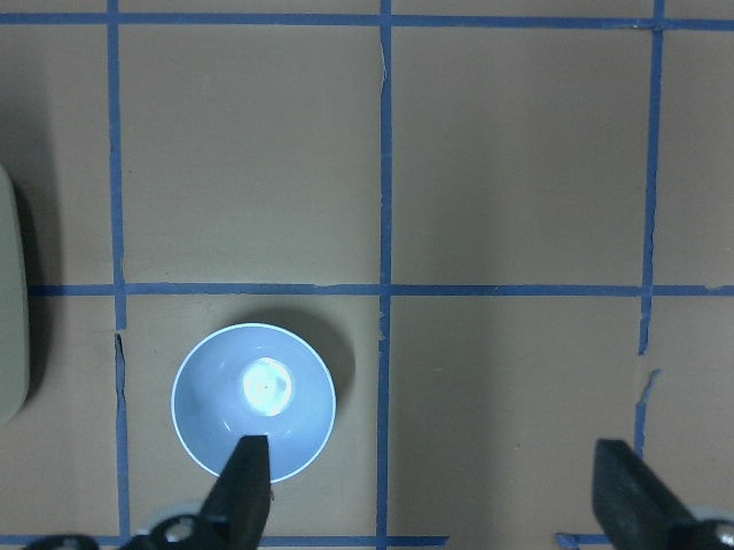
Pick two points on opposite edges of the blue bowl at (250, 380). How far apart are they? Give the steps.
Real span ≈ 13.9 cm
Edges: (173, 391), (335, 411)
Apparent span = √((335 - 173)² + (411 - 391)²) = 163 px
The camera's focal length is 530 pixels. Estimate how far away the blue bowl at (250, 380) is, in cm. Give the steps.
Depth = focal length × real span / apparent span = 530 × 13.9 / 163 = 45.2 cm
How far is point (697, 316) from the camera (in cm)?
49.0
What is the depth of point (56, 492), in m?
0.504
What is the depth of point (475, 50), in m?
0.472
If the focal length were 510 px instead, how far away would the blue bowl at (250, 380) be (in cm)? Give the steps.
Depth = focal length × real span / apparent span = 510 × 13.9 / 163 = 43.5 cm
